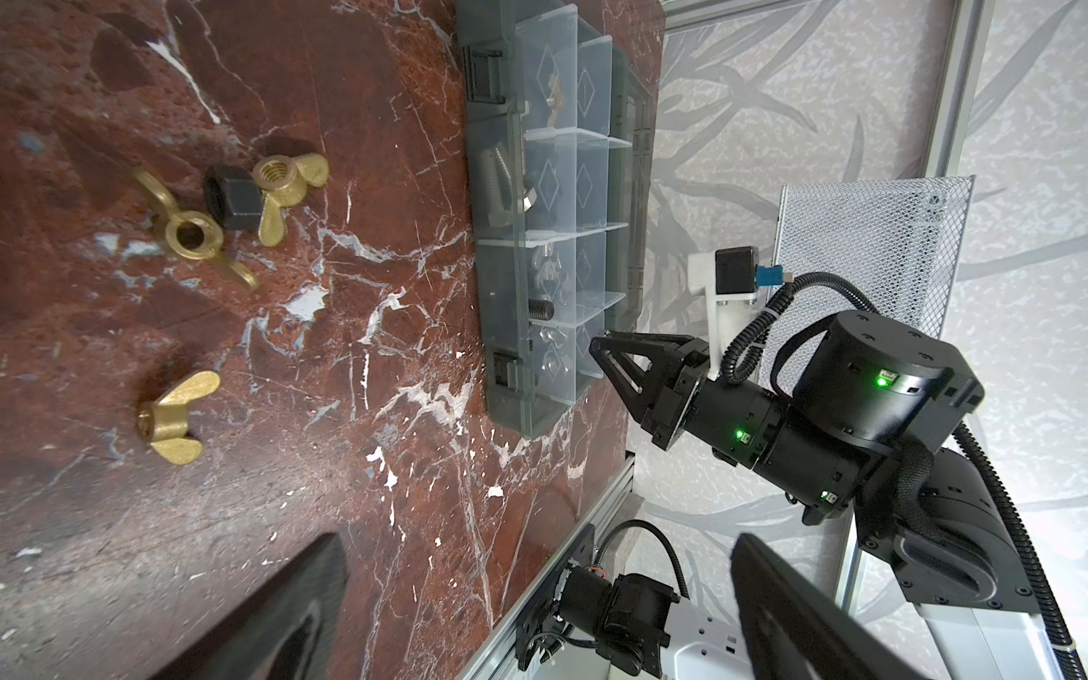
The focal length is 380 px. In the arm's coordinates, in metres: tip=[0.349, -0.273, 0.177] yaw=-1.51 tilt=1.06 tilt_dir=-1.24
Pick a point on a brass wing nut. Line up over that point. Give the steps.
Brass wing nut: pixel (164, 414)
Where the gripper would land: (236, 414)
Offset right in the image ≈ -0.026 m
Offset up in the image ≈ 0.013 m
Image right, in the arm's axes = (cos(yaw), sin(yaw)) = (cos(-1.51), sin(-1.51)) = (0.061, -0.998)
Image up, in the arm's axes = (-sin(yaw), cos(yaw)) = (0.998, 0.061)
Move = offset right × image right + offset up × image up = -0.026 × (0.061, -0.998) + 0.013 × (0.998, 0.061) = (0.011, 0.027) m
New position = tip + move = (0.349, -0.273) + (0.011, 0.027) = (0.360, -0.246) m
Distance to move = √(0.011² + 0.027²) = 0.029 m
Lined up before moving (within 0.02 m)? 0.029 ≥ 0.02, so no
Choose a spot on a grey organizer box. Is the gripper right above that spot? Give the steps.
Grey organizer box: pixel (564, 137)
Where the gripper would land: (236, 414)
Offset right in the image ≈ 0.213 m
Offset up in the image ≈ 0.142 m
Image right, in the arm's axes = (cos(yaw), sin(yaw)) = (cos(-1.51), sin(-1.51)) = (0.061, -0.998)
Image up, in the arm's axes = (-sin(yaw), cos(yaw)) = (0.998, 0.061)
Move = offset right × image right + offset up × image up = 0.213 × (0.061, -0.998) + 0.142 × (0.998, 0.061) = (0.155, -0.204) m
New position = tip + move = (0.349, -0.273) + (0.155, -0.204) = (0.504, -0.477) m
Distance to move = √(0.155² + (-0.204)²) = 0.256 m
Lined up (within 0.02 m)? 0.256 ≥ 0.02, so no
